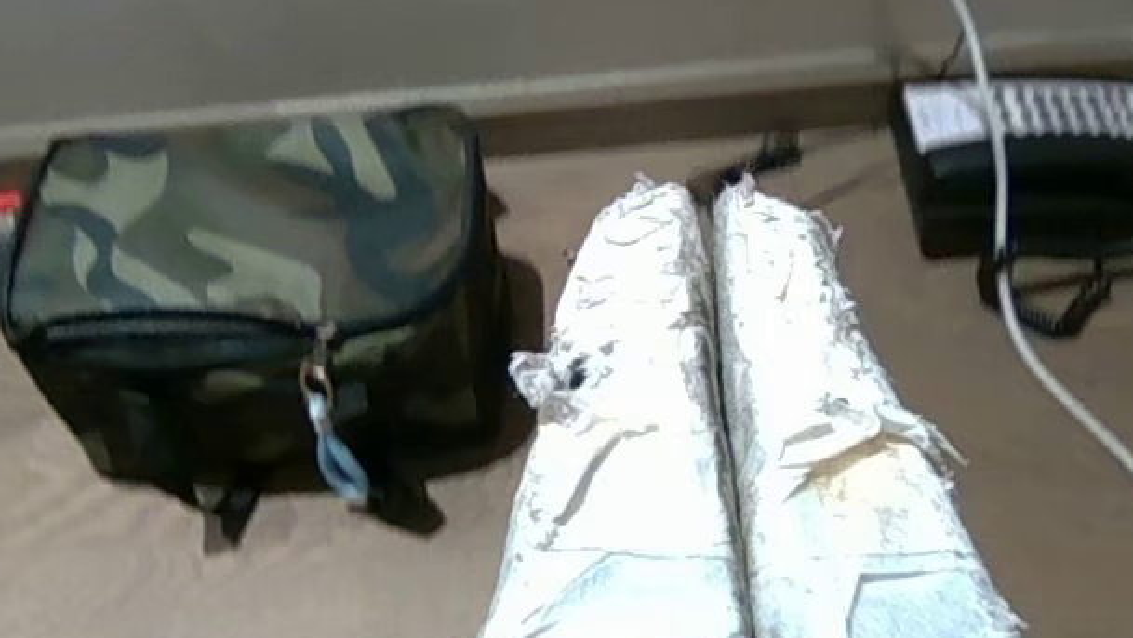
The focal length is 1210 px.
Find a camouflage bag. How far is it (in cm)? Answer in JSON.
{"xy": [252, 300], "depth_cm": 76.9}
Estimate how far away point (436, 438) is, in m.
0.868
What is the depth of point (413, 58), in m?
1.002
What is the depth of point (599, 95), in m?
1.021
